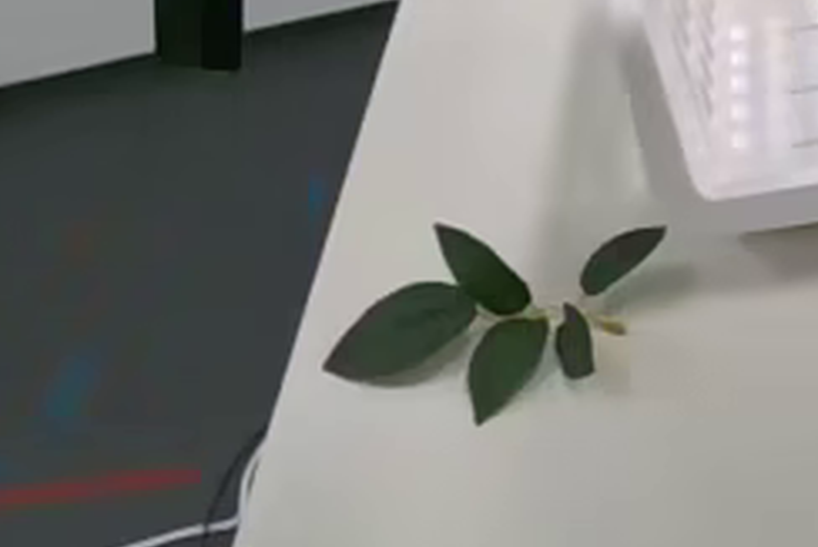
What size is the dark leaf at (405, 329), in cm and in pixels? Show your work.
Physical span ≈ 6.6 cm
Opposite edges: (342, 377), (460, 288)
Span in the image = √((460 - 342)² + (377 - 288)²) = 148 px
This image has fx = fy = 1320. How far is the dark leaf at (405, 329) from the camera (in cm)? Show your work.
Depth = focal length · physical span / span in the image = 1320 · 6.6 / 148 = 58.9 cm
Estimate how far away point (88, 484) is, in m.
1.712
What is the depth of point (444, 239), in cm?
60.7
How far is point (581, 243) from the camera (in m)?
0.624
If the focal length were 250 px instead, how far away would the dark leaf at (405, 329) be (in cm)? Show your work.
Depth = focal length · physical span / span in the image = 250 · 6.6 / 148 = 11.1 cm
